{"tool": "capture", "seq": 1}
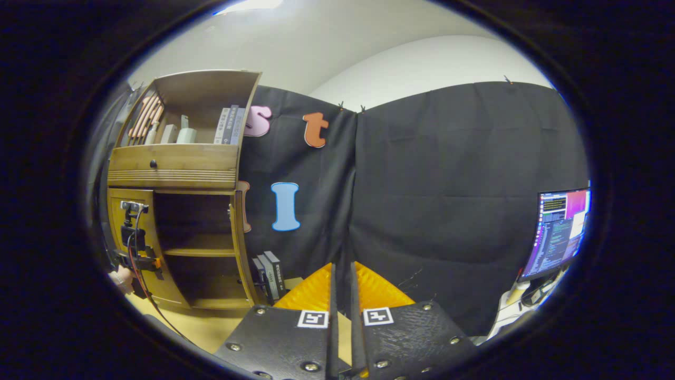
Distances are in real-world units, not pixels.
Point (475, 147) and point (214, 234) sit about 1.176 m from each other.
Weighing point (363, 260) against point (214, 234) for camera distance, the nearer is point (214, 234).
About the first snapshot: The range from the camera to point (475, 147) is 0.528 m.
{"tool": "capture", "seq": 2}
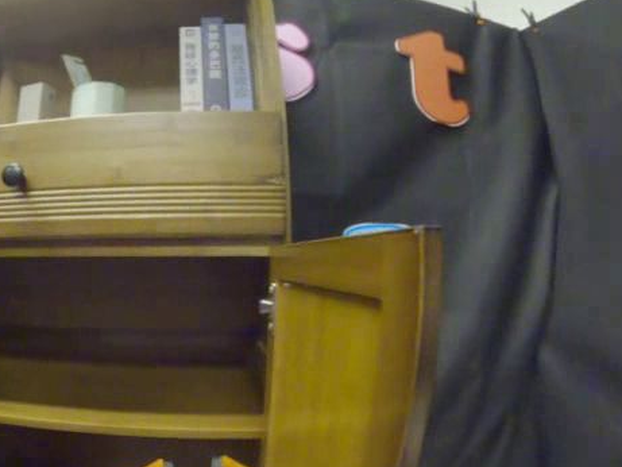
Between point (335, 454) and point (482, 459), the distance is 0.796 m.
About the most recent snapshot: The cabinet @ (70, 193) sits 0.347 m from the camera.
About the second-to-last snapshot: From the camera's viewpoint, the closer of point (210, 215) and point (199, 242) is point (199, 242).
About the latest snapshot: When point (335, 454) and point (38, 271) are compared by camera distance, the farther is point (38, 271).
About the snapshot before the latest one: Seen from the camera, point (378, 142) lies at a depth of 0.938 m.
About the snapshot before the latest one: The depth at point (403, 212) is 0.746 m.
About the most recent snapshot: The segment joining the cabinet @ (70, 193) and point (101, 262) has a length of 0.341 m.
